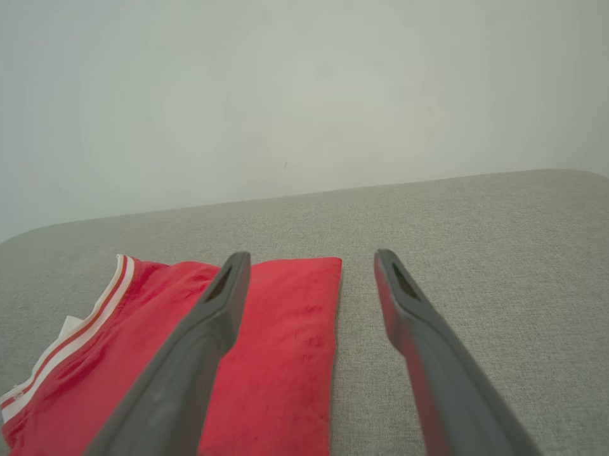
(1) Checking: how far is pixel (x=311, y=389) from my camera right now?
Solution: ~18.3 cm
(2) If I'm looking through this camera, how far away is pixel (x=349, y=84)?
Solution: ~57.7 cm
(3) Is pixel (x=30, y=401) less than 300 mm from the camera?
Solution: Yes
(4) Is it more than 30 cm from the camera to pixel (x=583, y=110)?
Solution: Yes
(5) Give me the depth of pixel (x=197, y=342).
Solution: ~7.3 cm
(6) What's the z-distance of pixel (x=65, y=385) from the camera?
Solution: ~20.9 cm
